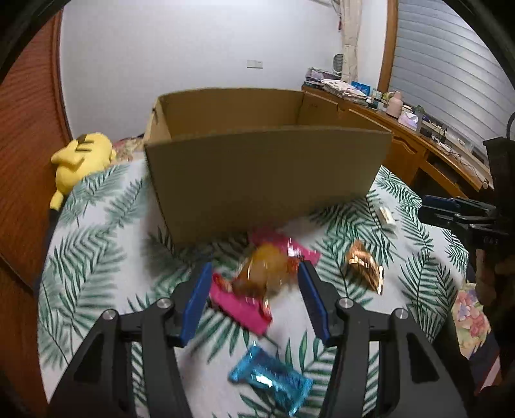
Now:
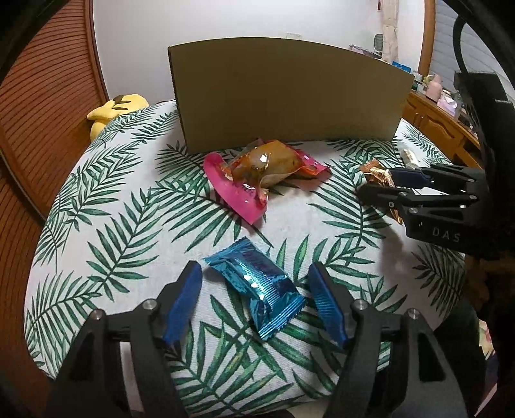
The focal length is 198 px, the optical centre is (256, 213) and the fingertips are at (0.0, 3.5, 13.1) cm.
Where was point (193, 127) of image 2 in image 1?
[179, 226]
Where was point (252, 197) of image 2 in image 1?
[256, 310]
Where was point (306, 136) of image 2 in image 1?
[289, 215]
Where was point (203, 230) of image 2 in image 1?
[216, 341]
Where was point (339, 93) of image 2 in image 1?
[323, 173]
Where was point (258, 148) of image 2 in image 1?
[256, 261]
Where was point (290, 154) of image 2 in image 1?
[284, 260]
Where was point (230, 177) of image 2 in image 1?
[230, 290]
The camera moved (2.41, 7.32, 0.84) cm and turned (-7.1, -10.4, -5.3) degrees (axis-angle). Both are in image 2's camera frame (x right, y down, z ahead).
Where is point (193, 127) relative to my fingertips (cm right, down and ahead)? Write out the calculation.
Same point in image 1: (179, 226)
Lens distortion: too large to triangulate
Depth by eye ≈ 18.0 cm
Right of the camera ≈ -6.3 cm
Down from the camera ≈ -8.8 cm
From the fingertips = (right, down, depth) - fingertips = (-6.3, -8.8, 18.0) - (0.0, 3.5, 13.1) = (-6.3, -12.3, 4.9) cm
Would the fingertips close on that exact spot? no
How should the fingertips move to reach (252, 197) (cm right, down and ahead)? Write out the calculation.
Same point in image 1: (256, 310)
Lens distortion: too large to triangulate
Depth by eye ≈ 14.6 cm
Right of the camera = (x - centre x) · depth / focal length = (252 - 256) · 14.6 / 198 = -0.3 cm
Down from the camera = (y - centre y) · depth / focal length = (197 - 213) · 14.6 / 198 = -1.2 cm
From the fingertips = (right, down, depth) - fingertips = (-0.3, -1.2, 14.6) - (0.0, 3.5, 13.1) = (-0.3, -4.7, 1.5) cm
Would the fingertips close on that exact spot? no
